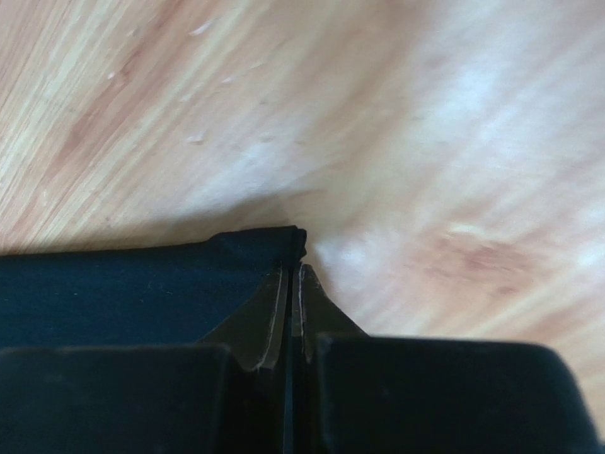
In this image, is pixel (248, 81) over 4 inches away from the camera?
Yes
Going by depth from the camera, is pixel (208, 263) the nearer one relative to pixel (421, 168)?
No
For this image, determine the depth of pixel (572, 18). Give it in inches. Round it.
5 inches
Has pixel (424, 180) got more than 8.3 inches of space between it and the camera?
No
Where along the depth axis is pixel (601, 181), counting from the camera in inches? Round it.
5 inches
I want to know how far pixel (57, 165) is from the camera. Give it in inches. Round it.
6 inches
